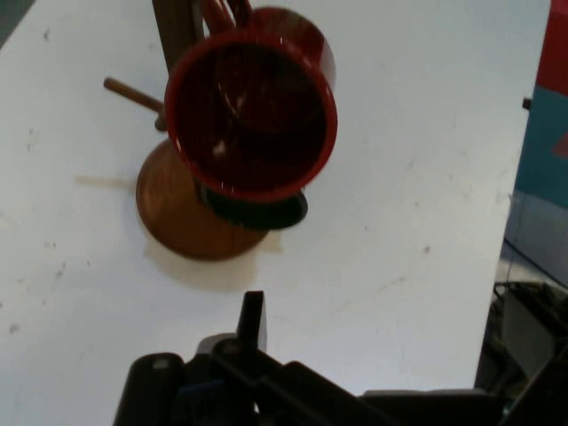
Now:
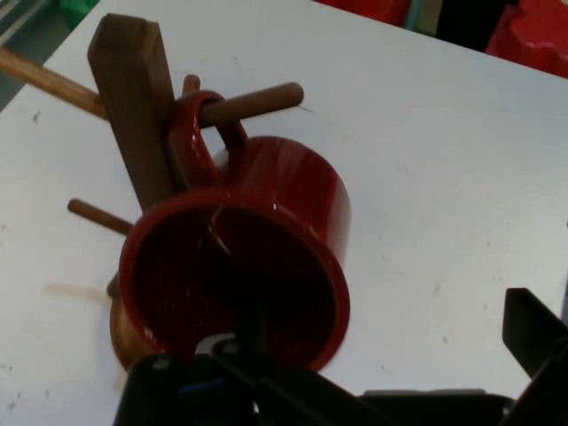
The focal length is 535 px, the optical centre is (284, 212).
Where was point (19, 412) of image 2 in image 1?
[65, 278]
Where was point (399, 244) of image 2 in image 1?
[378, 130]
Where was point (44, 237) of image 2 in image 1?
[68, 138]
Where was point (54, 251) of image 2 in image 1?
[78, 150]
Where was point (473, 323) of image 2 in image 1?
[441, 190]
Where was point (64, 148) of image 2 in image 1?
[75, 61]
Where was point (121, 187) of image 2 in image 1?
hidden
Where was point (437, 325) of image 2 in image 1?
[412, 193]
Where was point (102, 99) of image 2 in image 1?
out of view
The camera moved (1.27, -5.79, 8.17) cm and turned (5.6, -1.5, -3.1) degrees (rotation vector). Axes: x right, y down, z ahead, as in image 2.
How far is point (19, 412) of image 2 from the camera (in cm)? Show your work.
In image 1: (65, 278)
Lens distortion: small
Without the rotation = (65, 278) rotated by (-5.6, 1.5, 3.1) degrees = (73, 319)
Shift in y = 319 - 412 = -93 px
Pixels from centre = 319 - 212 = 107 px
Depth = (focal length * move down - pixels from centre * move ahead) / shift = (535 * (-5.79) - 107 * 8.17) / (-93) = (-3097.65 - 874.19) / (-93) = -3971.84 / (-93) = 42.7 cm
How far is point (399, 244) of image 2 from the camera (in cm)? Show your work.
In image 1: (378, 130)
Lens distortion: small
Without the rotation = (378, 130) rotated by (-5.6, 1.5, 3.1) degrees = (394, 188)
Shift in y = 188 - 244 = -56 px
Pixels from centre = 188 - 212 = -24 px
Depth = (focal length * move down - pixels from centre * move ahead) / shift = (535 * (-5.79) - (-24) * 8.17) / (-56) = (-3097.65 - (-196.08)) / (-56) = -2901.57 / (-56) = 51.8 cm
